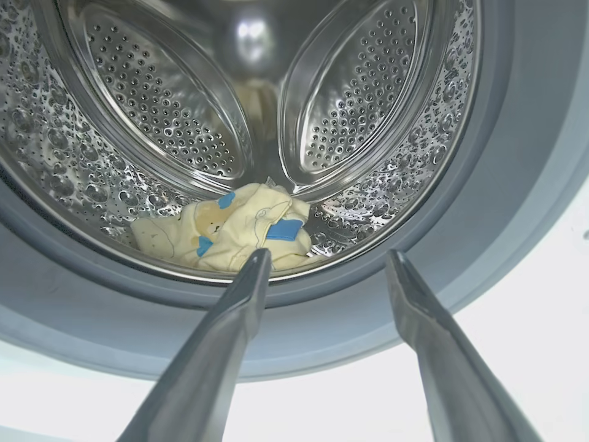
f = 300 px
[request] Looking at this photo, would you say the surface at [542, 82] is nearer to the camera than the surface at [510, 331]? Reply YES or NO.
[reply] YES.
[request] Has the surface at [537, 64] got more than 20 centimetres of space between it and the camera? Reply YES or NO.
[reply] NO.
[request] Checking: how far is the surface at [61, 406] from my camera right now? Answer in cm. Round it. Say it as you would aloud.
[reply] Twenty-four centimetres.
